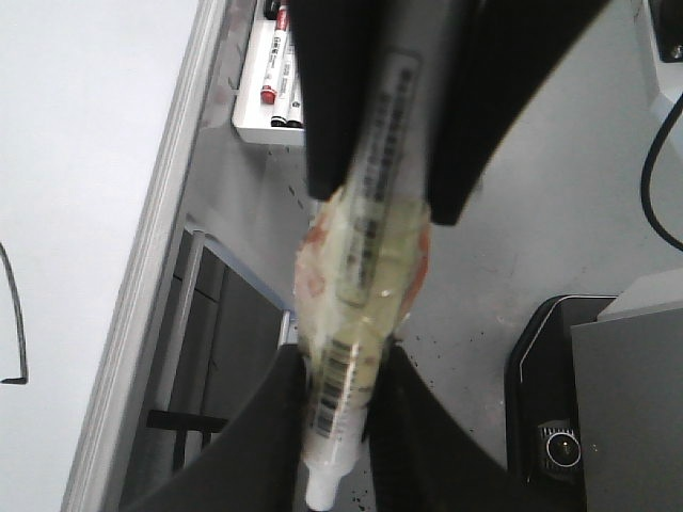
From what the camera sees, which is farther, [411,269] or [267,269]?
[267,269]

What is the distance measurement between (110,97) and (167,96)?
1.39 inches

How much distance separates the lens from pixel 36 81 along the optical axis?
26.3 centimetres

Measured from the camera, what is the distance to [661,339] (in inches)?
23.53

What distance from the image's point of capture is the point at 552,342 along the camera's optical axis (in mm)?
897

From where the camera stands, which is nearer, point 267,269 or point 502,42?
point 502,42

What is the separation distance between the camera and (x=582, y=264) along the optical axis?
3.503 ft

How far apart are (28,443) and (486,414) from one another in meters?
0.89

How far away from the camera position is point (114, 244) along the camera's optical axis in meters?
0.28

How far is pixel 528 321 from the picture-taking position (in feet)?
3.41

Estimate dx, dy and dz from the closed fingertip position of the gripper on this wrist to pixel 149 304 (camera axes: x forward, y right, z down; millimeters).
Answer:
(167, -103, 4)

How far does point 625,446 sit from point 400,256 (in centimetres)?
70.2

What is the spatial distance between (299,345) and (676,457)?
60.6cm

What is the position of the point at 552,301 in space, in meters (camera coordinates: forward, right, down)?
(0.979, 0.389, 0.123)

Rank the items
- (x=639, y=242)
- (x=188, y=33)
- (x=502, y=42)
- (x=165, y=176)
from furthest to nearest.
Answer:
(x=639, y=242)
(x=188, y=33)
(x=165, y=176)
(x=502, y=42)

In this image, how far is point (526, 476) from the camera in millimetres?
841

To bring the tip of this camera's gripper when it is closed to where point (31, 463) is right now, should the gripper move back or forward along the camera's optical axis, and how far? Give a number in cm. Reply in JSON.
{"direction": "forward", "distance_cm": 11.8}

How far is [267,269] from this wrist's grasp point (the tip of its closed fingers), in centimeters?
45.2

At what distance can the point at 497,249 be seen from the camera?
3.633 ft

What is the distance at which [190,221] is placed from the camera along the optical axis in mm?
396

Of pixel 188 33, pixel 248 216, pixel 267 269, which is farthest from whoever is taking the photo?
pixel 267 269

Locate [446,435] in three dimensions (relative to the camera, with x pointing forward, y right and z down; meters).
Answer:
(0.079, 0.016, 0.030)

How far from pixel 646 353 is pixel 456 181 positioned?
0.65 metres

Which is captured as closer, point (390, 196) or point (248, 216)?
point (390, 196)

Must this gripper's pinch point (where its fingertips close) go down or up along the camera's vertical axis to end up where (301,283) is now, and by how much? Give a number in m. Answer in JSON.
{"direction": "up", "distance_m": 0.024}

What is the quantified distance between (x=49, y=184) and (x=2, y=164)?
0.84 inches

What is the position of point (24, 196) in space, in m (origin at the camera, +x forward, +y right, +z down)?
(0.251, -0.150, -0.018)
